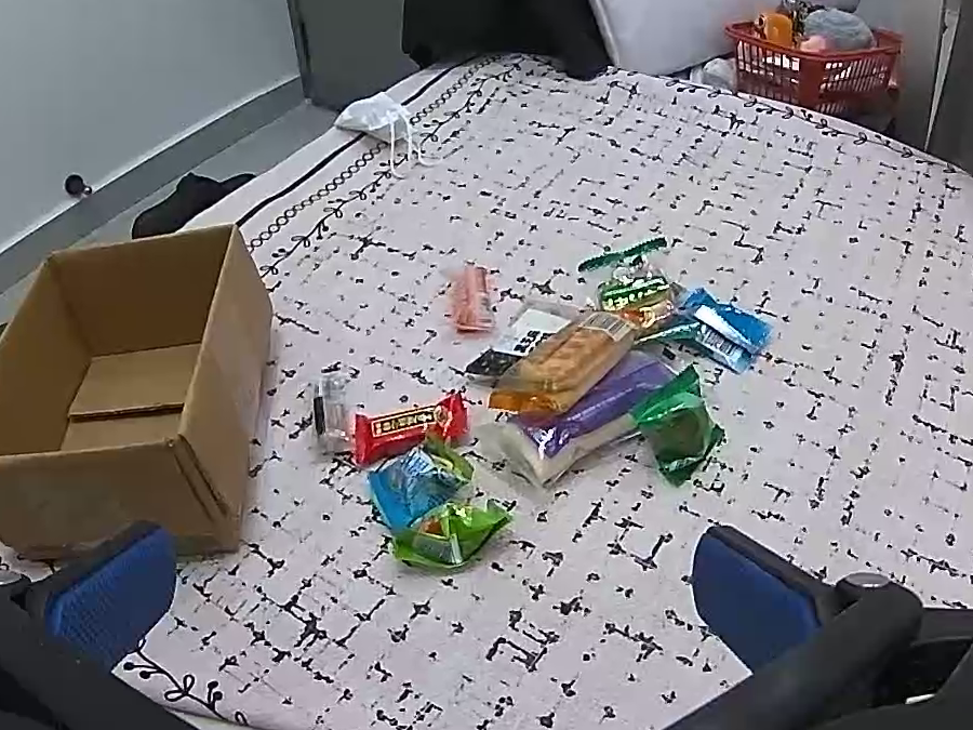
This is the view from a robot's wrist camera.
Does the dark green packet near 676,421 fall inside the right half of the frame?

yes

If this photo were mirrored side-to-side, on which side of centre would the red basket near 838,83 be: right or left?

left

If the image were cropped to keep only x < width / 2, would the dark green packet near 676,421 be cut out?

yes

